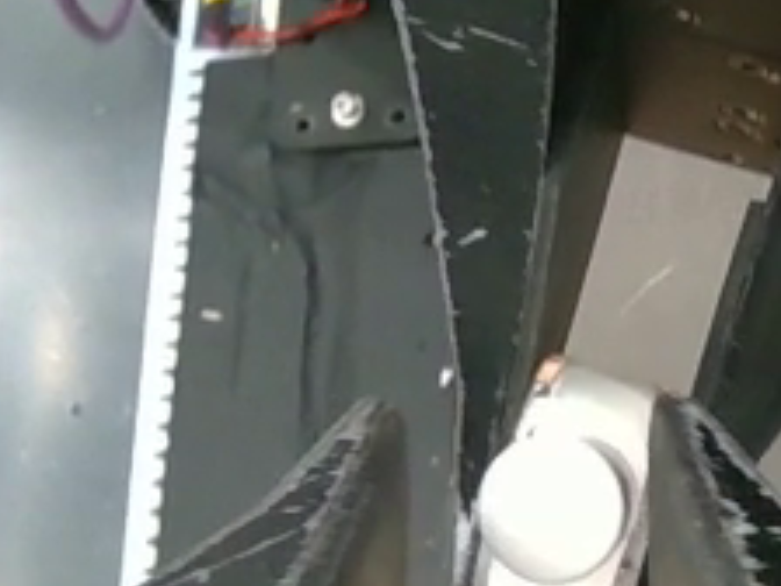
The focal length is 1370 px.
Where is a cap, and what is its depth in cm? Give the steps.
Position in the image: (566, 521)
Edges: (499, 456), (603, 559)
Size in the image = √((603 − 499)² + (559 − 456)²) = 146 px
Actual size ≈ 1.8 cm
Distance from the camera = focal length × actual size / size in the image = 1370 × 1.8 / 146 = 16.9 cm
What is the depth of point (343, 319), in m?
0.525
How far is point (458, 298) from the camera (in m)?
0.177
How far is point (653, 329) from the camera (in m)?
0.505
